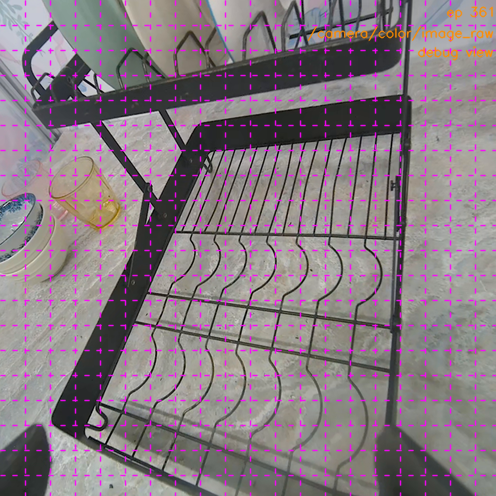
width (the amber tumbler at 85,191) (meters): 0.075
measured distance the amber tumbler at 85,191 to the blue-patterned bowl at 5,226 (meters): 0.128
